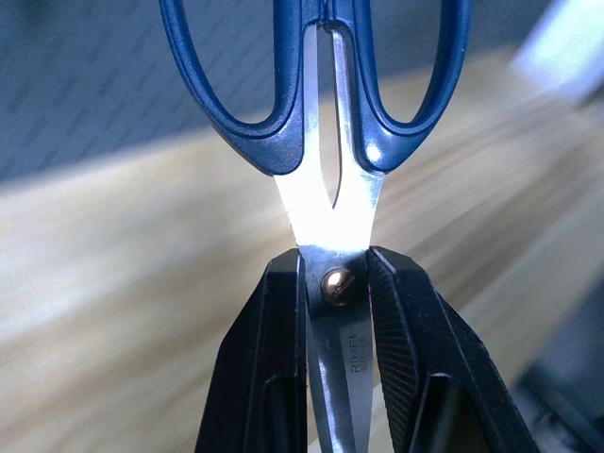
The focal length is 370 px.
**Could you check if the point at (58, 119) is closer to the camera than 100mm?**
No

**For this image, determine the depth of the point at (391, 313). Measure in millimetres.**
Approximately 75mm.

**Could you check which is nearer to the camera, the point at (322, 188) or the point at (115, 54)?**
Should be the point at (322, 188).

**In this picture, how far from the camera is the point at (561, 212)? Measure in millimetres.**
Looks like 386mm.

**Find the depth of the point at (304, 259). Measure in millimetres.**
Approximately 95mm.

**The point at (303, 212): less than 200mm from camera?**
Yes

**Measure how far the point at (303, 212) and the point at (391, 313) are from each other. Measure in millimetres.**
Around 32mm, point to point.

